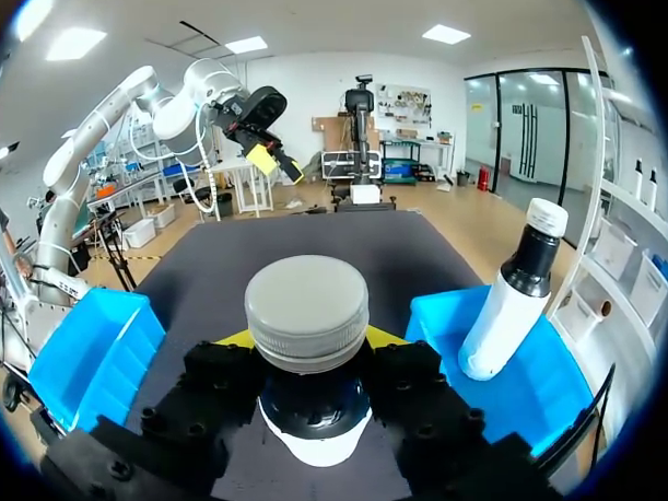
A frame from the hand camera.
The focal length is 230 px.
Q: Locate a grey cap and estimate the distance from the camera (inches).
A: x=307, y=305, 2.9 inches
